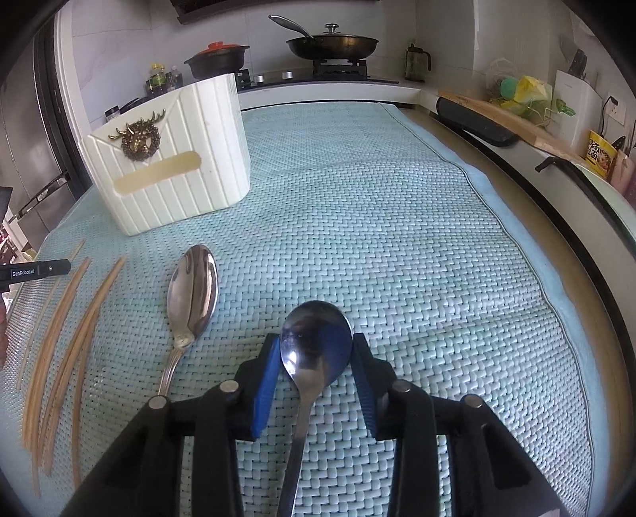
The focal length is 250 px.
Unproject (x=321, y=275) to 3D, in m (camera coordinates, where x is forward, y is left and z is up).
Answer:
(0.162, -0.005, 0.000)

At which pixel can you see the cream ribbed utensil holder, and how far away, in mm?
[174, 159], 168 mm

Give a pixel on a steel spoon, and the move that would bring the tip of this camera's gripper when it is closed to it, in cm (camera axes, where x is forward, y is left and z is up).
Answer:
(315, 337), offset (-2.4, 0.0, 0.9)

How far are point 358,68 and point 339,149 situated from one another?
0.624 m

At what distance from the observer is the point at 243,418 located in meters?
0.064

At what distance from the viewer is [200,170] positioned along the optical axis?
185 millimetres

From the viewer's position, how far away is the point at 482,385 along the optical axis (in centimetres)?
10.3

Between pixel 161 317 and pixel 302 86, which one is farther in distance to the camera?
pixel 302 86

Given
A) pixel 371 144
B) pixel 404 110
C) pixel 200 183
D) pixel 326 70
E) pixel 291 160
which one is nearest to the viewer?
pixel 200 183

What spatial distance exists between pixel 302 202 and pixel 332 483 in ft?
0.705

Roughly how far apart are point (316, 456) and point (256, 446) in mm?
29

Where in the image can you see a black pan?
(332, 43)

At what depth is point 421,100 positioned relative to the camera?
0.480 m

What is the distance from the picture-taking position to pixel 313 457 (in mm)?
92

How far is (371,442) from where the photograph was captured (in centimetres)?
9.4

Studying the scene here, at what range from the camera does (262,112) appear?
0.486m

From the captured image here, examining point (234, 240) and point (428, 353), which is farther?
point (234, 240)

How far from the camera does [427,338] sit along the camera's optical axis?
0.416 feet

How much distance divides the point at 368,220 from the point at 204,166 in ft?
0.493

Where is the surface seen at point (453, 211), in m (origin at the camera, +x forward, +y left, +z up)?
(0.202, -0.134, 0.061)
